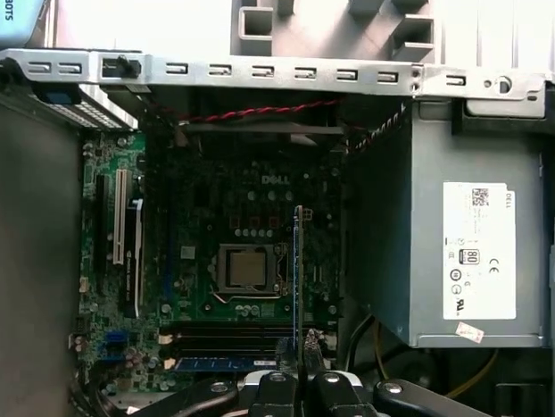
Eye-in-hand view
Which one is farther, camera-wise: the point at (235, 342) or the point at (224, 68)?
the point at (235, 342)
Depth order question: does the point at (24, 382) come after the point at (105, 128) going away from the camera?
no
Estimate the distance that separates the point at (105, 128) and the point at (235, 342).
23.0 cm
